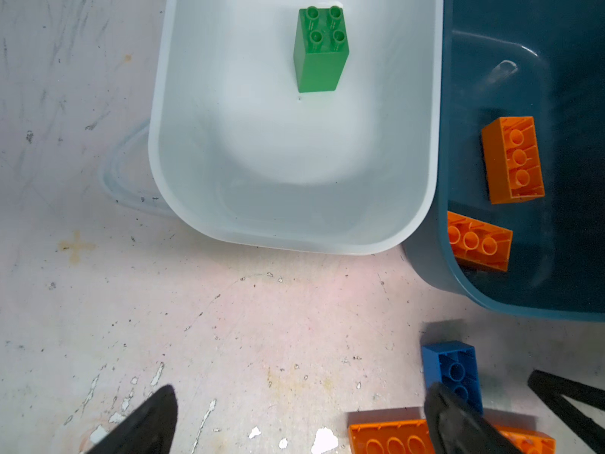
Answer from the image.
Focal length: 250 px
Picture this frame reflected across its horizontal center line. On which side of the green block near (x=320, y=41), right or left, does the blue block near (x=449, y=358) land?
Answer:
right
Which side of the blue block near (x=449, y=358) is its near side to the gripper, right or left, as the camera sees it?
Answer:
left
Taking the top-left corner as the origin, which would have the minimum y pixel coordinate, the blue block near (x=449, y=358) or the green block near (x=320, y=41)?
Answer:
the green block
